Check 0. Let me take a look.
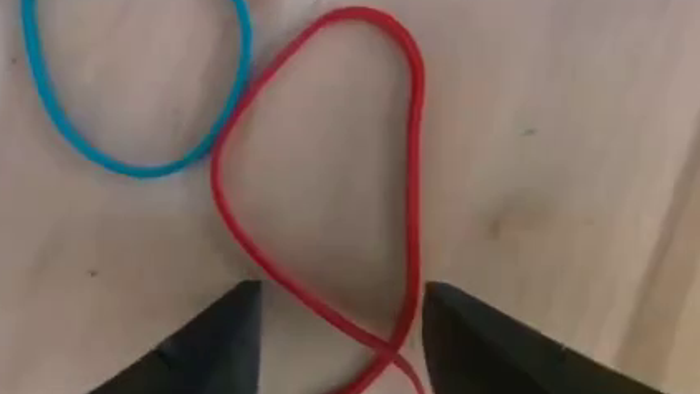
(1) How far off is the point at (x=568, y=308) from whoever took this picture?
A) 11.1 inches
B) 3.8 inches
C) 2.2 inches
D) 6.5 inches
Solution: B
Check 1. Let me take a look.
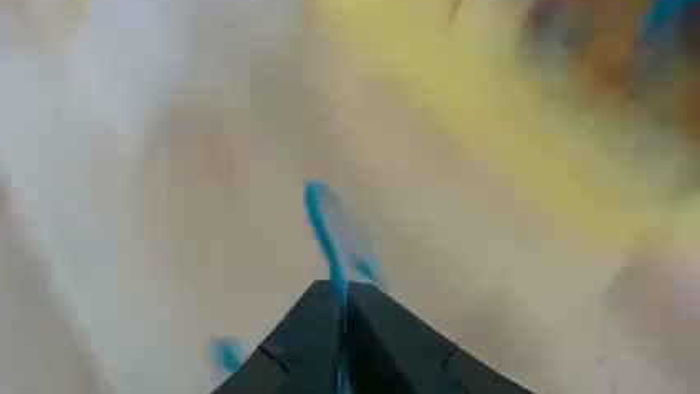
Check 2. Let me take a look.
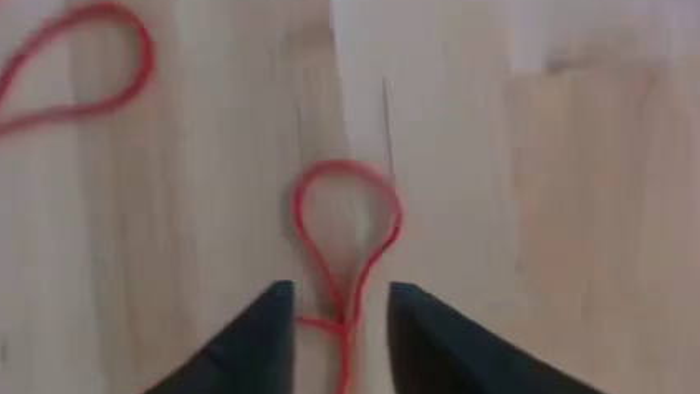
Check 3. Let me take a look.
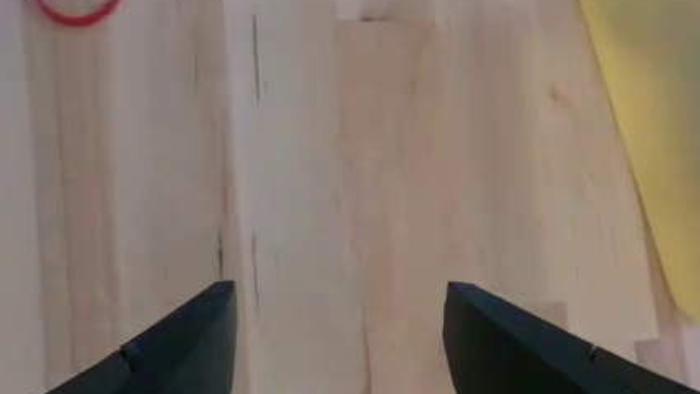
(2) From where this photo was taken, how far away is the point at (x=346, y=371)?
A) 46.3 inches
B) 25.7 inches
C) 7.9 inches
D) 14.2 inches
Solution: C
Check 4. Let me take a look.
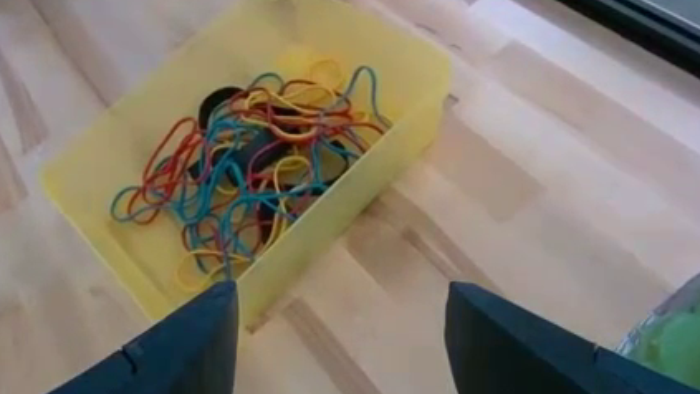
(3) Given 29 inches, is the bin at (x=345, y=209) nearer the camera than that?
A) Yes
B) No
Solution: A
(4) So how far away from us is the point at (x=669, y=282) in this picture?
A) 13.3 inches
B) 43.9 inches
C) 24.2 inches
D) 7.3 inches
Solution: A
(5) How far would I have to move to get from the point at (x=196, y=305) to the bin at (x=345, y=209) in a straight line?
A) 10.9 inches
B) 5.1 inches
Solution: A
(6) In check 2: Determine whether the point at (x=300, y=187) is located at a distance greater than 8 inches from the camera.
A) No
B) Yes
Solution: A
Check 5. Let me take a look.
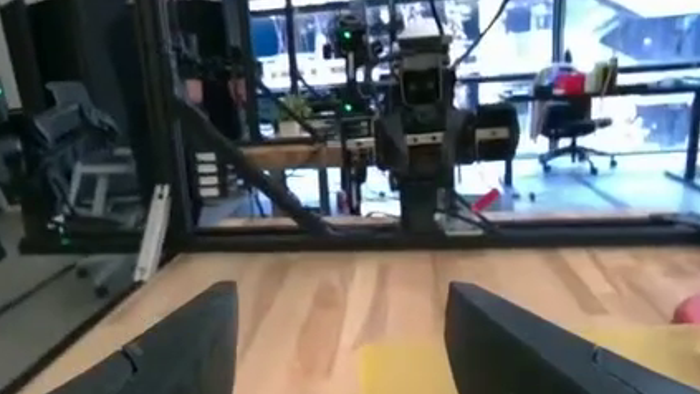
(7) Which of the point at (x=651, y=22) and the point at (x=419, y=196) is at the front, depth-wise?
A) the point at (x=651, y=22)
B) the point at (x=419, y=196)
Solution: B
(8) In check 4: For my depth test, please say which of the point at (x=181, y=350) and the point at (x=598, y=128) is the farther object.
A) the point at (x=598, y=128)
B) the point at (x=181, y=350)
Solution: A
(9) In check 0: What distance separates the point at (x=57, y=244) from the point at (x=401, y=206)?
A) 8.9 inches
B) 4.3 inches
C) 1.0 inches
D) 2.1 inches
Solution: D
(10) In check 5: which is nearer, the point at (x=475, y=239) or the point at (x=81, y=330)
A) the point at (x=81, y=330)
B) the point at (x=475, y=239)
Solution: A
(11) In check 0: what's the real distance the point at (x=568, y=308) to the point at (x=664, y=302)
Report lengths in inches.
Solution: 0.7 inches.
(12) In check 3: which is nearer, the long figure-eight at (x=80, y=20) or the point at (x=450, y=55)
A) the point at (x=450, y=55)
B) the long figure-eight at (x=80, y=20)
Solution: B
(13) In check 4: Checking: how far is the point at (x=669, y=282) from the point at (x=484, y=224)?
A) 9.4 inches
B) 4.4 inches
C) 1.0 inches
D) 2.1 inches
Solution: B
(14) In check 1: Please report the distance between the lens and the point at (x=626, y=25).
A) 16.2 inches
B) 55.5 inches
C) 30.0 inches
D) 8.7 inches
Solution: D
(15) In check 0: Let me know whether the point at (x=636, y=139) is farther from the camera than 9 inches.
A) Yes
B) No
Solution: B
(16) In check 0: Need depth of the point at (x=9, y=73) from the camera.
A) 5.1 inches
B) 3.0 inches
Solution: B
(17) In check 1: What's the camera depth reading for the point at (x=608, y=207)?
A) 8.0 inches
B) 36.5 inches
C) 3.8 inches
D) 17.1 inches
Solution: A
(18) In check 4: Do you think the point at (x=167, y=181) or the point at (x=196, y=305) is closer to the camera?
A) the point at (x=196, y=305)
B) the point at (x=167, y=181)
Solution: A
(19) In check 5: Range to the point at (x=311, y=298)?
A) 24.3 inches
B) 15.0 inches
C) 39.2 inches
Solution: A
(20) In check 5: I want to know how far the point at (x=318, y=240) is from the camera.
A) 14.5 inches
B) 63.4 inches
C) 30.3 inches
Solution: C
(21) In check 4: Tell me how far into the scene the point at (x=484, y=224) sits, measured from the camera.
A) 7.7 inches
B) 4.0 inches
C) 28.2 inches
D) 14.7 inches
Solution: D
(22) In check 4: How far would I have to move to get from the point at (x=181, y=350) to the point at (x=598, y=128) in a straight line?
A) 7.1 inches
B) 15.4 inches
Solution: B
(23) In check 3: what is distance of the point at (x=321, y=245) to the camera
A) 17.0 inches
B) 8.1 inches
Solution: B
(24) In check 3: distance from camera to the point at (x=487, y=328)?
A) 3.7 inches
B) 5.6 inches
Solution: A
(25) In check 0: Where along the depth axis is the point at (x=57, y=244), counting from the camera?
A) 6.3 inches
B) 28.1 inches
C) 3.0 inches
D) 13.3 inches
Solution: C
